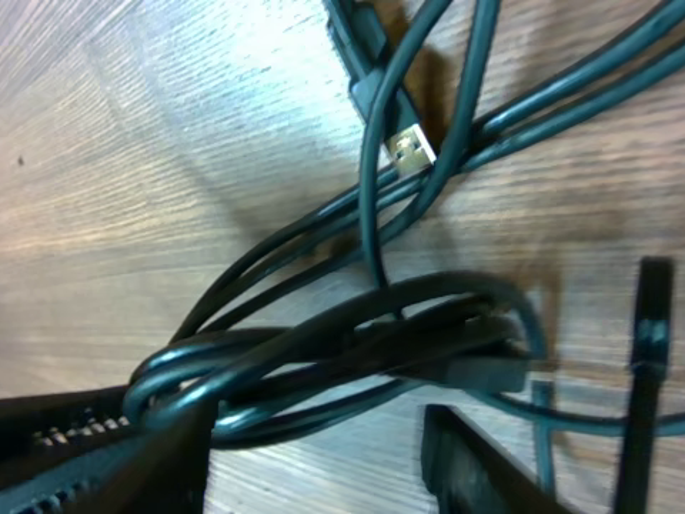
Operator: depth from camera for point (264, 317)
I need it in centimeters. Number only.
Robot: 22.3
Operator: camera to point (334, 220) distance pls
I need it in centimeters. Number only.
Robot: 16.8
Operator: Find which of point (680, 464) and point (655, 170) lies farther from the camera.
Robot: point (680, 464)
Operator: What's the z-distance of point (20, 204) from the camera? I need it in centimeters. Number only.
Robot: 32.1
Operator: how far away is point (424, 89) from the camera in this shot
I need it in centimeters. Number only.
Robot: 13.9
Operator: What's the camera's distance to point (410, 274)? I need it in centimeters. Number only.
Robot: 16.9
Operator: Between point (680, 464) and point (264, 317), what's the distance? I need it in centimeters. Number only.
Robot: 16.5
